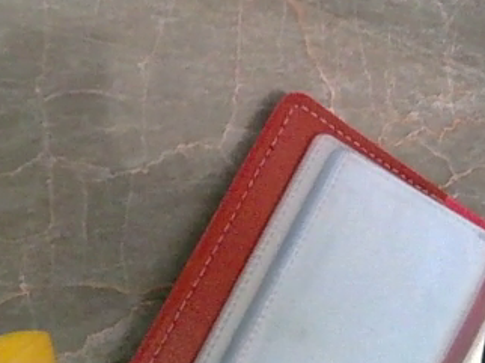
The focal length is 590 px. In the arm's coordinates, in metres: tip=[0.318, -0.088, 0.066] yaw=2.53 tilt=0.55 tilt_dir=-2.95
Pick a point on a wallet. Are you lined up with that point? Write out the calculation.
Wallet: pixel (309, 353)
Going straight down, the gripper lands at: (186, 259)
Offset right in the picture ~ 0.028 m
Offset up in the picture ~ -0.026 m
Picture right, in the arm's axes = (cos(yaw), sin(yaw)) = (cos(2.53), sin(2.53)) = (-0.819, 0.574)
Picture up, in the arm's axes = (-sin(yaw), cos(yaw)) = (-0.574, -0.819)
Move = offset right * picture right + offset up * picture up = 0.028 * (-0.819, 0.574) + (-0.026) * (-0.574, -0.819) = (-0.008, 0.037) m
Target = tip + move = (0.318, -0.088) + (-0.008, 0.037) = (0.310, -0.051) m
Length of the move = sqrt((-0.008)**2 + 0.037**2) = 0.038 m
Lined up (within 0.02 m)? 0.038 >= 0.02, so no
